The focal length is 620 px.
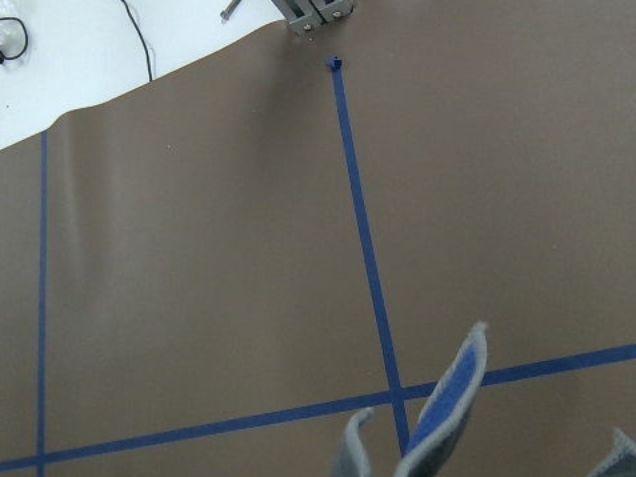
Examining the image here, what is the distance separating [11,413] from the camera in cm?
68.6

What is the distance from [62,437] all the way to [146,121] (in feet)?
1.173

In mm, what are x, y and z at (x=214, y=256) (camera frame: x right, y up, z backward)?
(-105, -18, -620)

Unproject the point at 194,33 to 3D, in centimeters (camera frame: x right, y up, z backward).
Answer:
(-17.4, 28.8, -87.1)

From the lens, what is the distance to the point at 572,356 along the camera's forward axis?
451mm

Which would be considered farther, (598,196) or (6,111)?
(6,111)

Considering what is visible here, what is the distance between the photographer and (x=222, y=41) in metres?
0.843

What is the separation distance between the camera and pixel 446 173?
533mm

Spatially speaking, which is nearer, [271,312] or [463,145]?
[463,145]

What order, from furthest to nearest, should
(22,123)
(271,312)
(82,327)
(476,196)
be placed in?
1. (22,123)
2. (82,327)
3. (271,312)
4. (476,196)

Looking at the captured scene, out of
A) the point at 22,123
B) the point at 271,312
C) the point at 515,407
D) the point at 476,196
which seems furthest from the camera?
the point at 22,123

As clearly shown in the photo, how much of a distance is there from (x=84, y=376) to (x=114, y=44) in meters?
0.531

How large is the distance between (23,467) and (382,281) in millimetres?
445

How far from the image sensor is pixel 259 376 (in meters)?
0.562

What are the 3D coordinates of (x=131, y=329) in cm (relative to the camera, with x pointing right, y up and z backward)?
(-19.5, -9.5, -64.2)

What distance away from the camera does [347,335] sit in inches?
21.02

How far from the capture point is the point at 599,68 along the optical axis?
19.63 inches

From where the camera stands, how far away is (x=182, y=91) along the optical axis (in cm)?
69.9

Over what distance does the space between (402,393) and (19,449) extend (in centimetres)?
44.0

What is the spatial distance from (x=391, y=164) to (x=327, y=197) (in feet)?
0.222

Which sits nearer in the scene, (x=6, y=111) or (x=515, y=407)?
(x=515, y=407)

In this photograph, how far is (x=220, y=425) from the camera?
56.6 centimetres

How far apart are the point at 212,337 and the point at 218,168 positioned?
0.178 m
